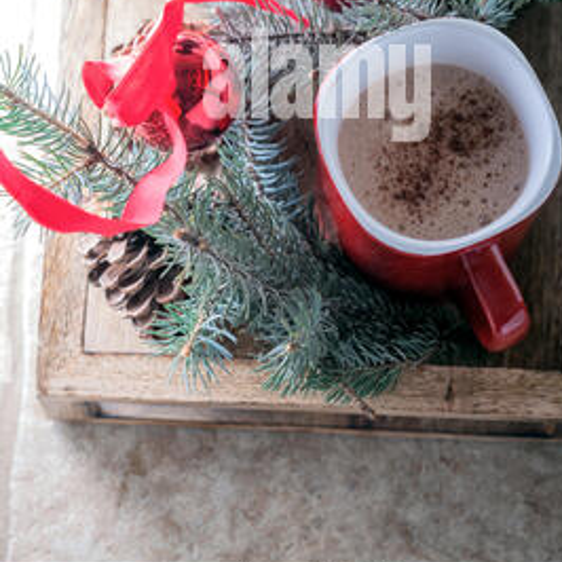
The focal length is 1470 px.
Prompt: Depth estimate for the red christmas ornament at (197, 94), please. No need to be exact.
Response: about 618 millimetres

Prompt: What does the red ceramic mug at (480, 246) measure across? No need to be exact.
Response: about 93 millimetres

Prompt: How far does the wooden tray at (552, 246) lie from the point of view of this shot? No need to be exact.
Response: about 656 millimetres

